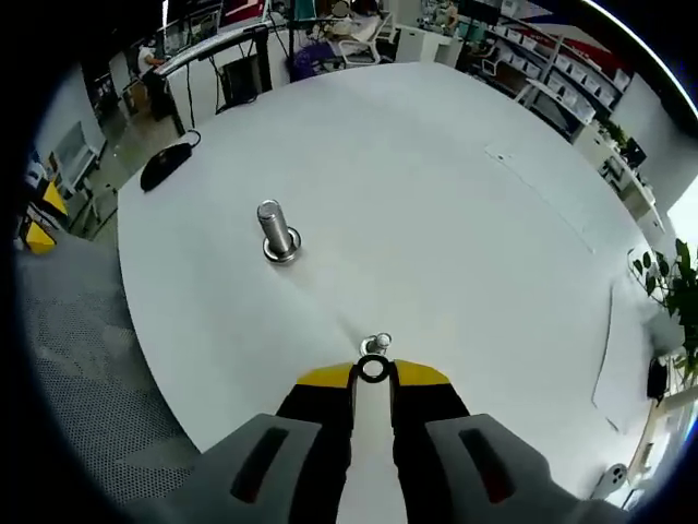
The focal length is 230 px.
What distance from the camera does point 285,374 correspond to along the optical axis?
16.5cm

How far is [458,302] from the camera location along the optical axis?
206mm

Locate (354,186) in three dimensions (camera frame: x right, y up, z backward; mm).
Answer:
(-9, 89, -262)

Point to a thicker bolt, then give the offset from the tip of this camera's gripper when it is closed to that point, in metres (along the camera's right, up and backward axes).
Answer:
(275,228), offset (-0.078, 0.080, -0.039)

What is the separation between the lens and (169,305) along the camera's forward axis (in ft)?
0.576

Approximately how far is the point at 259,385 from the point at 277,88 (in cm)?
58.1

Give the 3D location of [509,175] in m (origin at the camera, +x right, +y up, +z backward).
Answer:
(0.252, 0.148, -0.318)

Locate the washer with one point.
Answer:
(373,370)

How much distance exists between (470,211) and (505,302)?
12.1 centimetres

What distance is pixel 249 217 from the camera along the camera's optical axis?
230 mm

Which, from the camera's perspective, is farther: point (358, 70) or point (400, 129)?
point (358, 70)

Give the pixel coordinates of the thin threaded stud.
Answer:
(377, 346)

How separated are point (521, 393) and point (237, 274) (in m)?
0.311

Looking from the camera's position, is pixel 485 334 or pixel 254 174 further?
pixel 254 174

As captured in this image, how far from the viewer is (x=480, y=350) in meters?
0.185

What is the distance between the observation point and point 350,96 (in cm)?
38.7

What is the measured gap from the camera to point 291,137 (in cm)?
30.4

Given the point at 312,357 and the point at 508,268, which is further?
the point at 508,268

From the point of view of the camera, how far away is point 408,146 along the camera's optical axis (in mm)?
311

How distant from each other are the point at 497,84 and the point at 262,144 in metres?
5.012
